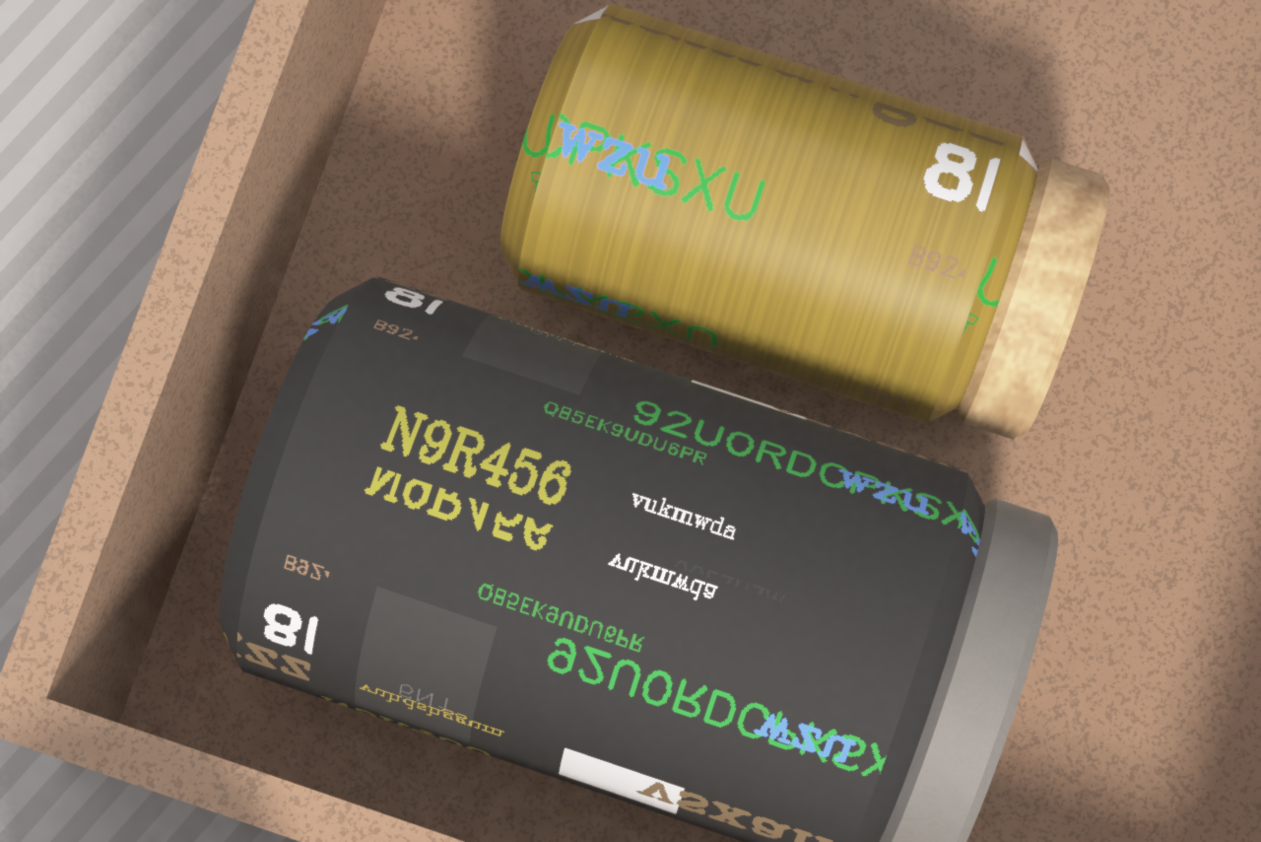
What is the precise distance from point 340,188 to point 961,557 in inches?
6.80

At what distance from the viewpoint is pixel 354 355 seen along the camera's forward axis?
52.0cm

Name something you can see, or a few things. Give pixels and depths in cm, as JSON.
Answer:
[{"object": "jar", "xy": [800, 223], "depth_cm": 54.2}]

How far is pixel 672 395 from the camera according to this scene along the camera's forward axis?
20.90 inches

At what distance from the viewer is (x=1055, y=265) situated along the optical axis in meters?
0.542

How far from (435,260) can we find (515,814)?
12.1 centimetres

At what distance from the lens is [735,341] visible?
56.0 centimetres

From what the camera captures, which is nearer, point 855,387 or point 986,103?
point 855,387

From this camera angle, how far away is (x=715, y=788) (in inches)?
20.44

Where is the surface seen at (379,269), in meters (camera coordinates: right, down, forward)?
(-0.055, -0.033, 0.603)

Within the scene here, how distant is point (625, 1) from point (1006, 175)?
0.111 meters

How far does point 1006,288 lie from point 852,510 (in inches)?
2.38

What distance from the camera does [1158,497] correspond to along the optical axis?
594mm

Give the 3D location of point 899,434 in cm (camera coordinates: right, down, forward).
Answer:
(5.8, 0.3, 59.7)

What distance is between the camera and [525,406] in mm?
519

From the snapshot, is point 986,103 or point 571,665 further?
point 986,103

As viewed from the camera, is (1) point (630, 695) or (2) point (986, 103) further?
(2) point (986, 103)

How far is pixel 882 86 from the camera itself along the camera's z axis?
0.611 meters
